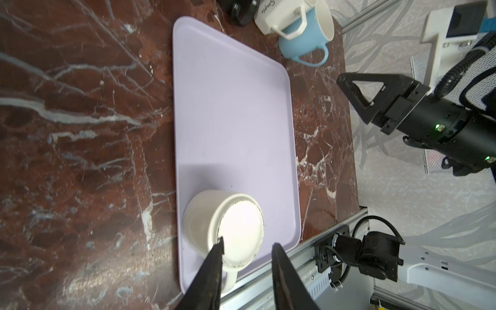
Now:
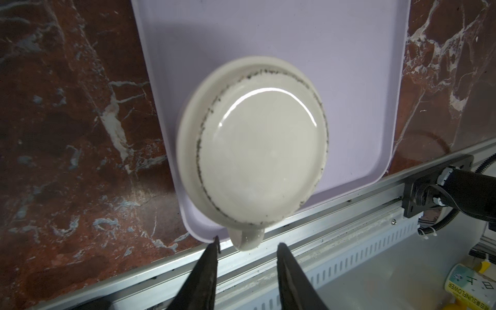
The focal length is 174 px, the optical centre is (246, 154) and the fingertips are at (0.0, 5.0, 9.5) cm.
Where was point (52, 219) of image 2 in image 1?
[89, 290]
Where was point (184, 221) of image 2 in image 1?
[180, 283]
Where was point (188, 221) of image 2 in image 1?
[182, 282]
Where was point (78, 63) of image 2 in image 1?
[138, 185]
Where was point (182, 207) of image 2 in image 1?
[180, 271]
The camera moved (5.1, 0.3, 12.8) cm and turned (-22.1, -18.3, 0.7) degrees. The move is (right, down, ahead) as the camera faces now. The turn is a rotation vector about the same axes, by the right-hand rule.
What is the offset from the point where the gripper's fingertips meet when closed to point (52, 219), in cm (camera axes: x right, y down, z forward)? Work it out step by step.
Match in image 1: (89, 290)
Lens distortion: small
Without the rotation = (89, 290) rotated by (22.1, 18.3, -0.7) degrees = (186, 191)
Disparity in x = 186 - 52 = 134 px
Pixels from centre = 186 - 246 = -60 px
Depth = (focal length * move right - pixels from centre * move ahead) / disparity = (174 * 5.1 - (-60) * 12.8) / 134 = (887.4 - (-768)) / 134 = 1655.4 / 134 = 12.4 cm
Right of the camera ~ -13.9 cm
Down from the camera ~ 4.4 cm
Offset = (right, down, depth) - fingertips = (-13.9, 4.4, 12.4) - (0.0, 5.0, 9.5) = (-13.9, -0.6, 2.9) cm
Would the fingertips close on that exact spot? no
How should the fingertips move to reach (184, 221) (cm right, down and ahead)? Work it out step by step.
Match in image 1: (180, 283)
Lens distortion: small
Without the rotation = (180, 283) rotated by (22.1, 18.3, -0.7) degrees = (246, 195)
Disparity in x = 246 - 184 = 62 px
Pixels from centre = 246 - 246 = 0 px
Depth = (focal length * move right - pixels from centre * move ahead) / disparity = (174 * 5.1 - 0 * 12.8) / 62 = (887.4 - 0) / 62 = 887.4 / 62 = 14.3 cm
Right of the camera ~ -5.2 cm
Down from the camera ~ 5.2 cm
Offset = (right, down, depth) - fingertips = (-5.2, 5.2, 14.3) - (0.0, 5.0, 9.5) = (-5.2, 0.2, 4.8) cm
Would the fingertips close on that exact spot? no
